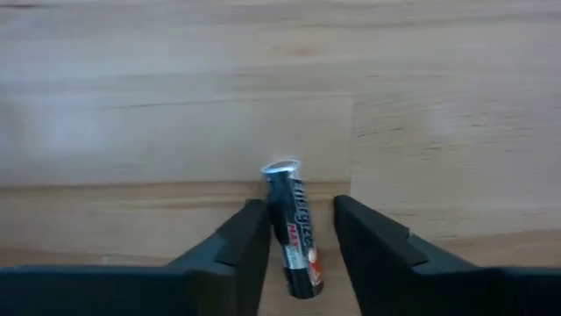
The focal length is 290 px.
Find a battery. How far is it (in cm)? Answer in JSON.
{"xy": [287, 201], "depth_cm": 8.6}
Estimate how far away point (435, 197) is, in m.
0.092
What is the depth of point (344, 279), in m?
0.097
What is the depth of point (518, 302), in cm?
3.7
